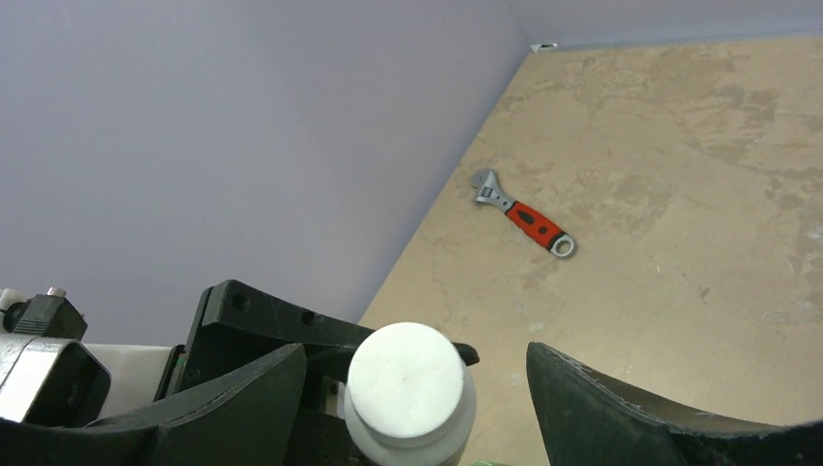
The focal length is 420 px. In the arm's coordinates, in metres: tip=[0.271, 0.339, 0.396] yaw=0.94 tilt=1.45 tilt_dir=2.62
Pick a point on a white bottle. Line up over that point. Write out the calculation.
White bottle: at (410, 402)
Spot straight below the gripper: (412, 342)
Gap right in the picture ≈ -0.002 m
Gap up in the picture ≈ -0.020 m
Picture right, in the arm's axes = (cos(yaw), sin(yaw)) = (cos(0.94), sin(0.94)) = (0.590, 0.808)
Picture up, in the arm's axes = (-sin(yaw), cos(yaw)) = (-0.808, 0.590)
Move = gap right × picture right + gap up × picture up = -0.002 × (0.590, 0.808) + (-0.020) × (-0.808, 0.590) = (0.015, -0.013) m
Goal = tip + move = (0.271, 0.339) + (0.015, -0.013) = (0.286, 0.326) m
Length of the move = √(0.015² + (-0.013)²) = 0.01985 m
Lined up before moving (within 0.02 m)? 0.01985 < 0.02, so yes
